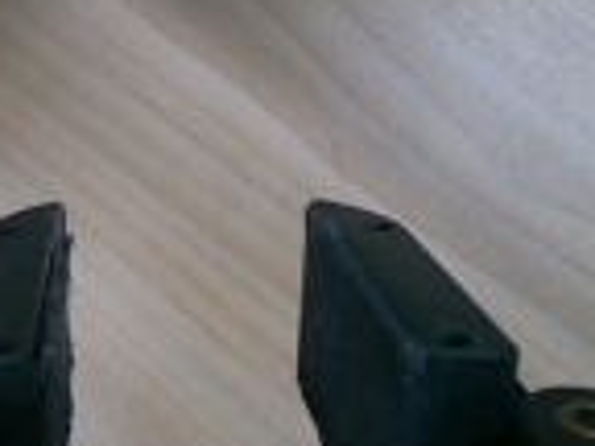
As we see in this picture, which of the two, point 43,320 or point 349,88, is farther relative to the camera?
point 349,88

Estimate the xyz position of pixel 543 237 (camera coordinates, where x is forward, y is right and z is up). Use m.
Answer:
(0.207, 0.051, -0.003)

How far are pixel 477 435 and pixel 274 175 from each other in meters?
0.123

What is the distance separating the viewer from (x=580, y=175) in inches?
8.19

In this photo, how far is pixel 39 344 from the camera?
7.6 centimetres

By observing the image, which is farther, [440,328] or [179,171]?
[179,171]

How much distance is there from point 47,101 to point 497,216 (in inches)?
3.94

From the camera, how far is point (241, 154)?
19.5 centimetres

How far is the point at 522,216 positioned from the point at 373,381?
0.129 meters

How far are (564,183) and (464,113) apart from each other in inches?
1.02

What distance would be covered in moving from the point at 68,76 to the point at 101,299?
0.049 meters

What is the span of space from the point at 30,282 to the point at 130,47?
4.51 inches

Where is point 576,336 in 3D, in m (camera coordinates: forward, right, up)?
(0.208, 0.058, -0.024)

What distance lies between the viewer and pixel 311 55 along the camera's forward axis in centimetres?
19.8

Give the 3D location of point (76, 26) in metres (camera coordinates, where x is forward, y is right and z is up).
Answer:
(0.188, -0.048, 0.043)

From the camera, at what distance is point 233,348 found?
7.68 inches

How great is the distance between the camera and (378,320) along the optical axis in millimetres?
83

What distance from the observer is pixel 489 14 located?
0.670 feet

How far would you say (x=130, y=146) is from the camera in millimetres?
191

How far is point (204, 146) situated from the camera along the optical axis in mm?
194
